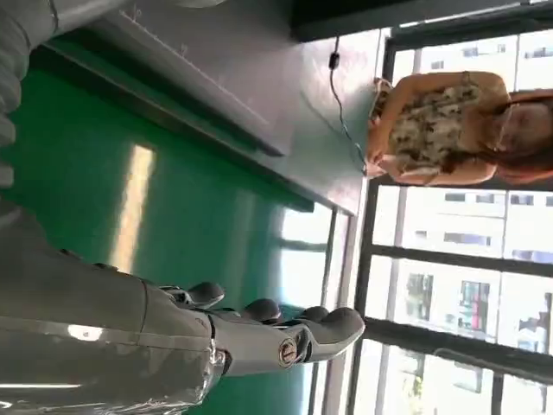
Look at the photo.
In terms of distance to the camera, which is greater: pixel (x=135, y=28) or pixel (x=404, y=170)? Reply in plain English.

Pixel (x=404, y=170) is deeper.

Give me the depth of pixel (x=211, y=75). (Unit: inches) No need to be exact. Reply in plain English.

Estimated at 12 inches.

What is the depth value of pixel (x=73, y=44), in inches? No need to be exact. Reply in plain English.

10 inches or so.

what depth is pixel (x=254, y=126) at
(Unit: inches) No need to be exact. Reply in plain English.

Close to 15 inches.

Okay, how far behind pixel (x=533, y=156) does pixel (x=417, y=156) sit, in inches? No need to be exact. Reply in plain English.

Around 8 inches deeper.

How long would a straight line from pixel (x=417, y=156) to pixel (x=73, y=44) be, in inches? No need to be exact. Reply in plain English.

roughly 40 inches

